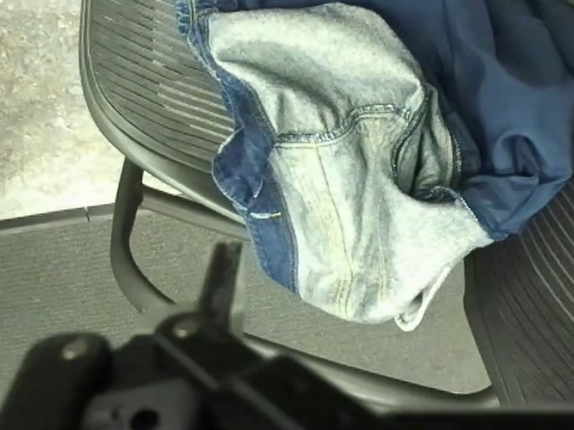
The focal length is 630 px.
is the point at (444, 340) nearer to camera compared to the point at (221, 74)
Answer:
no
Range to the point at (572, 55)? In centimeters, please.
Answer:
43.8 cm
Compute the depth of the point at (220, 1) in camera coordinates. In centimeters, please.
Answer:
53.3 cm
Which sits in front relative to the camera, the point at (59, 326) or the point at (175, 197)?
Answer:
the point at (175, 197)
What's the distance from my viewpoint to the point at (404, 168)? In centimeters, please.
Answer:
47.7 cm
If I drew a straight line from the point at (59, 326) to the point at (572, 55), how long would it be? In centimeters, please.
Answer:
124.8 cm
